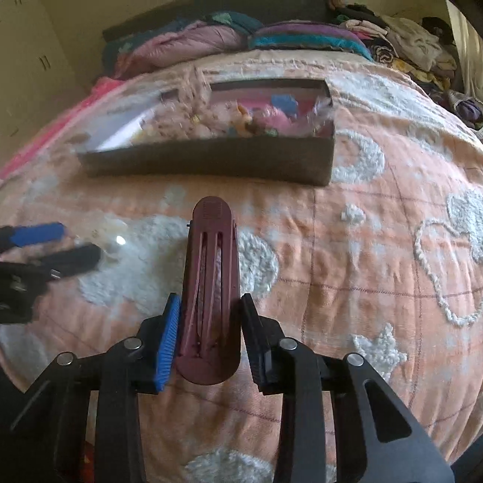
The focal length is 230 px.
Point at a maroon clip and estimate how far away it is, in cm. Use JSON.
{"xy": [210, 282], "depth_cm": 11.5}
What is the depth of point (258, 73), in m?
0.440
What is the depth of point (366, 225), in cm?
13.0
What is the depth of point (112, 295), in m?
0.155
